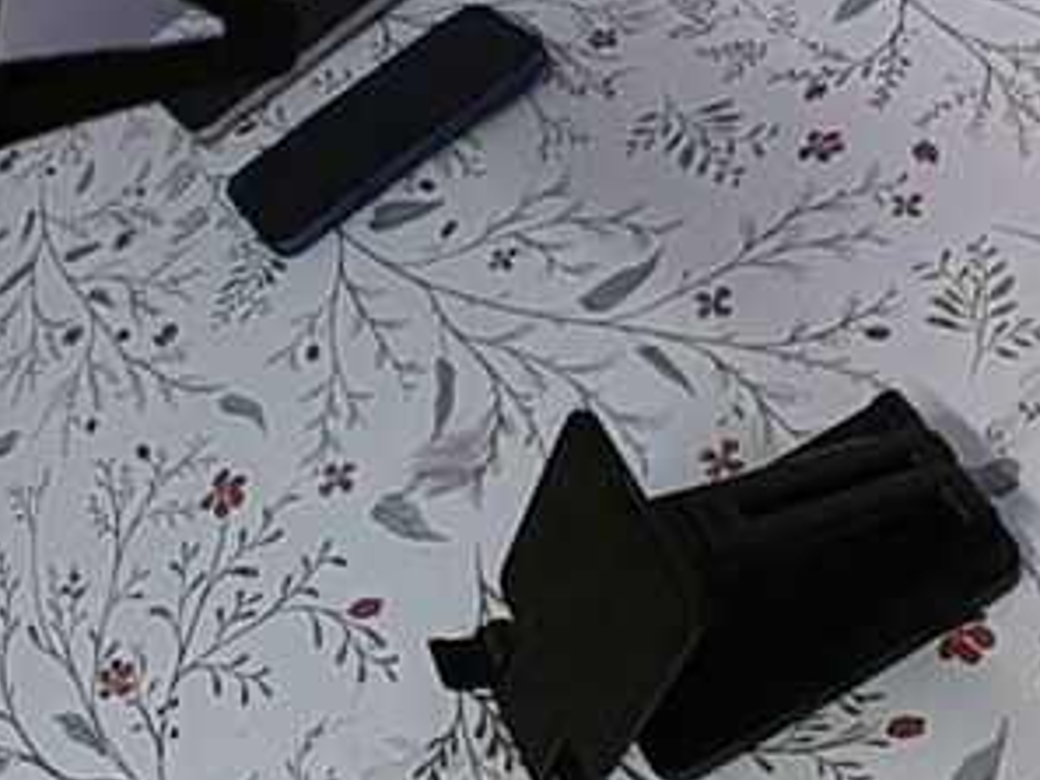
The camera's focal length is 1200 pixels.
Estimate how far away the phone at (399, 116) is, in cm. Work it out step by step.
Physical span ~ 14.4 cm
Opposite edges: (254, 223), (520, 29)
Apparent span = sqrt((520 - 254)**2 + (223 - 29)**2) = 329 px
Distance = focal length * physical span / apparent span = 1200 * 14.4 / 329 = 52.5 cm
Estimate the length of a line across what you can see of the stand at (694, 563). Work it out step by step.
Physical span ~ 14.6 cm
Opposite edges: (471, 691), (927, 430)
Apparent span = sqrt((927 - 471)**2 + (691 - 430)**2) = 525 px
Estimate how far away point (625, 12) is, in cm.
51.6
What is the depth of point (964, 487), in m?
0.295
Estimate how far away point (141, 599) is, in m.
0.398
